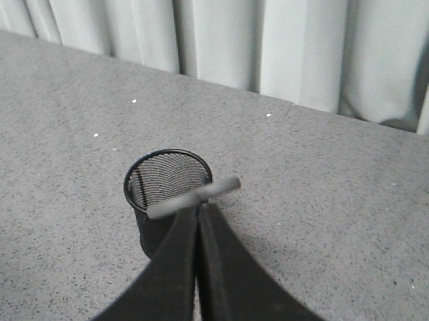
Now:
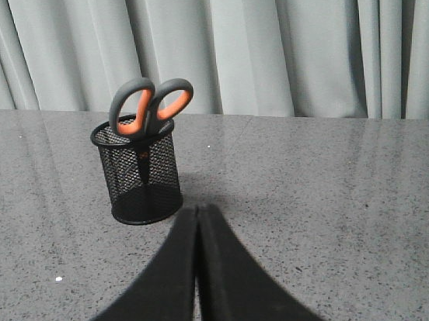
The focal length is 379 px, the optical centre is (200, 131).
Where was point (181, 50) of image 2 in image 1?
[225, 18]
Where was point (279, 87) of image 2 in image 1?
[328, 82]
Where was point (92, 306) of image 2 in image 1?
out of view
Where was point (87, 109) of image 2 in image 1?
[113, 55]
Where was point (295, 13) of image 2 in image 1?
[369, 4]
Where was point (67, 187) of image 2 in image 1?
[94, 188]
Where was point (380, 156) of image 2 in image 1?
[421, 208]
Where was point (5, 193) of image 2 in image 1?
[33, 184]
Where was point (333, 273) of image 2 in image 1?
out of view
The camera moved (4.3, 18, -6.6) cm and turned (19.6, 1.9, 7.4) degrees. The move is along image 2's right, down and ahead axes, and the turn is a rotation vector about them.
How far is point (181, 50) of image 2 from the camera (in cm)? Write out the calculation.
Match in image 1: (225, 18)
Lens distortion: small
With the camera's turn undone = (225, 18) rotated by (-19.6, -1.9, -7.4) degrees = (206, 149)
Shift in y = 149 - 50 = 99 px
Pixels from centre = 149 - 131 = 18 px
Depth = (focal length * move down - pixels from centre * move ahead) / shift = (379 * 18 - 18 * (-6.6)) / 99 = (6822 - (-118.8)) / 99 = 6940.8 / 99 = 70.1 cm
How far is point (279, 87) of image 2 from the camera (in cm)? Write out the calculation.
Match in image 1: (328, 82)
Lens distortion: small
With the camera's turn undone = (328, 82) rotated by (-19.6, -1.9, -7.4) degrees = (316, 197)
Shift in y = 197 - 87 = 110 px
Pixels from centre = 197 - 131 = 66 px
Depth = (focal length * move down - pixels from centre * move ahead) / shift = (379 * 18 - 66 * (-6.6)) / 110 = (6822 - (-435.6)) / 110 = 7257.6 / 110 = 66.0 cm
